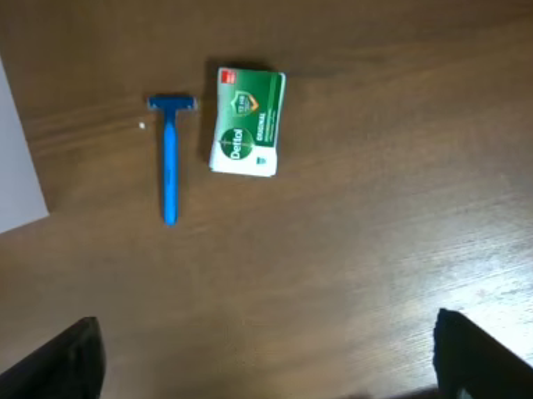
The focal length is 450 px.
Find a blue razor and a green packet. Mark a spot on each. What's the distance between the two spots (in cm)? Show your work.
Blue razor: at (167, 103), depth ≈ 39.6 cm
Green packet: at (251, 88), depth ≈ 37.6 cm
Gap across the image ≈ 7.4 cm
Depth gap = 39.6 - 37.6 = 2.0 cm
Total distance = √(gap across the image² + depth gap²) = √(7.4² + 2.0²) = 7.7 cm
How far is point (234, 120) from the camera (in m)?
0.377
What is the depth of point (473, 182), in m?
0.407
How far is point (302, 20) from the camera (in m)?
0.397
